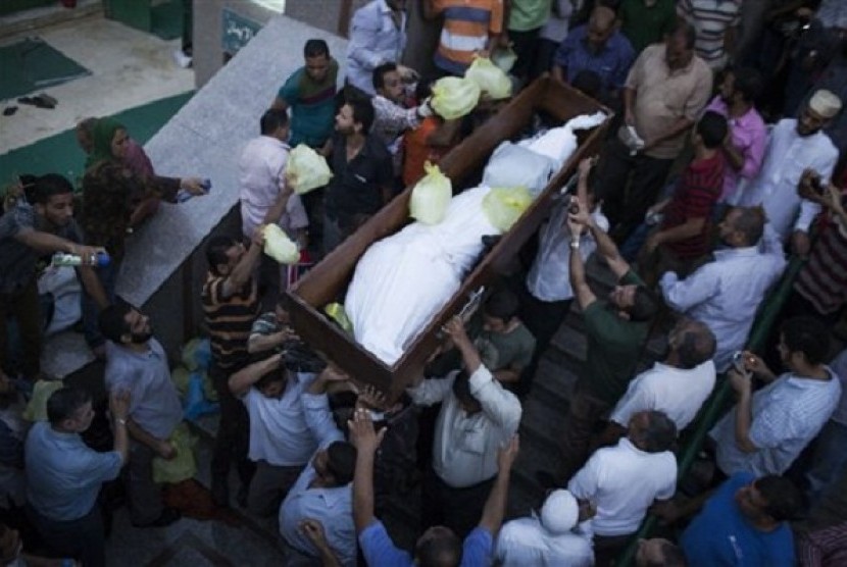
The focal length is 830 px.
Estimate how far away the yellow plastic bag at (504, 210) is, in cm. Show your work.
Edges: (525, 188), (491, 224)
True size ≈ 26.2 cm
Apparent size = √((525 − 491)² + (224 − 188)²) = 50 px
Depth = focal length × true size ÷ apparent size = 830 × 26.2 ÷ 50 = 434.9 cm
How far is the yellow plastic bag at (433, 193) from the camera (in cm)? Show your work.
Edges: (439, 167), (416, 221)
True size ≈ 31.0 cm
Apparent size = √((439 − 416)² + (221 − 167)²) = 59 px
Depth = focal length × true size ÷ apparent size = 830 × 31.0 ÷ 59 = 436.1 cm
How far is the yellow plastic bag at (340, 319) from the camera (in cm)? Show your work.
Edges: (326, 305), (352, 331)
True size ≈ 17.8 cm
Apparent size = √((352 − 326)² + (331 − 305)²) = 37 px
Depth = focal length × true size ÷ apparent size = 830 × 17.8 ÷ 37 = 399.3 cm
